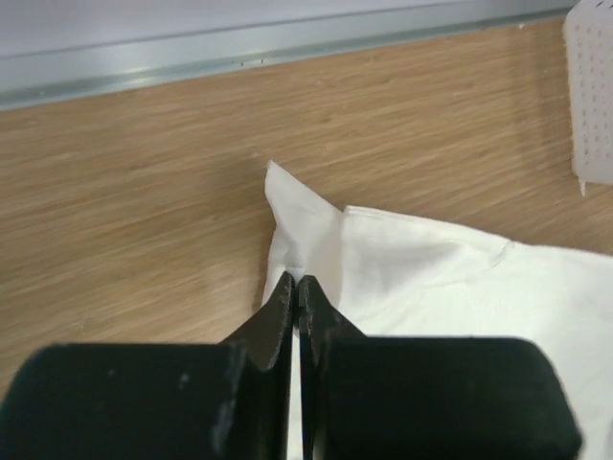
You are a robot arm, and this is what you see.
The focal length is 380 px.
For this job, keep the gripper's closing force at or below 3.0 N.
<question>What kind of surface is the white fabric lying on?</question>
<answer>a brown wood-grain surface</answer>
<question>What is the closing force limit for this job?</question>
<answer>3.0 N</answer>
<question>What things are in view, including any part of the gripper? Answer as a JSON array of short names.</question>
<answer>["white cloth", "black gripper", "wood-grain surface", "pale grey rail", "white perforated object"]</answer>
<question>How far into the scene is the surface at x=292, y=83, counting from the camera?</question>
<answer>30.2 cm</answer>
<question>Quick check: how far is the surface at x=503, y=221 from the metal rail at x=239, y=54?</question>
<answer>29.6 cm</answer>
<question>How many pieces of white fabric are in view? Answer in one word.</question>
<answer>One</answer>
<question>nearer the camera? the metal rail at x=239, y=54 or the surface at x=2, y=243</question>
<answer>the surface at x=2, y=243</answer>
